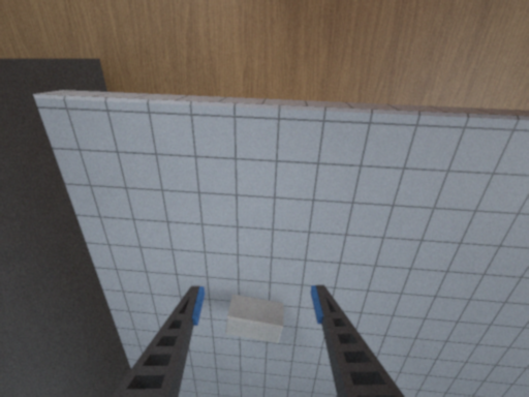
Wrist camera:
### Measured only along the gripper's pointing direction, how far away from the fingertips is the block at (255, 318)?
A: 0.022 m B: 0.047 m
B

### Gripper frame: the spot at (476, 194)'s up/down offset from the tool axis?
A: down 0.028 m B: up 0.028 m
B

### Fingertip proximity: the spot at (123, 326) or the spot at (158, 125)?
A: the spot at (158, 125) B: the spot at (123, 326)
A

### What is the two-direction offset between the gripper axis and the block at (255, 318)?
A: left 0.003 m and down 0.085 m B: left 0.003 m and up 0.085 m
A

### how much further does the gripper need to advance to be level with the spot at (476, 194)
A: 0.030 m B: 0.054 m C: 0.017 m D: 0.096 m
B

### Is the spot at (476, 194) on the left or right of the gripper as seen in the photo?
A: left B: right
B

